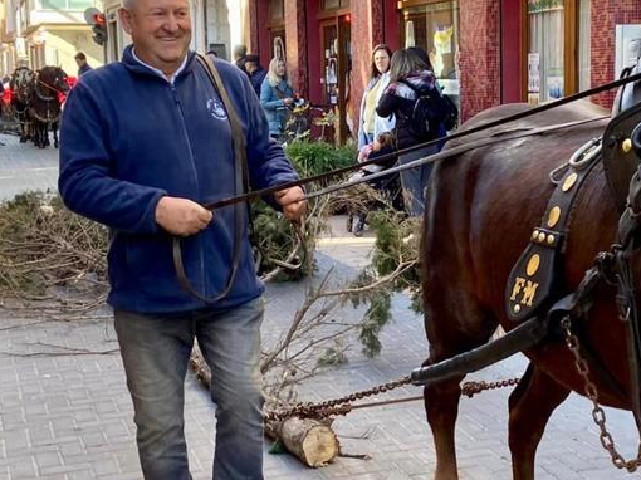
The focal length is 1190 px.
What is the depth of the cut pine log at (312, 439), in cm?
544.5
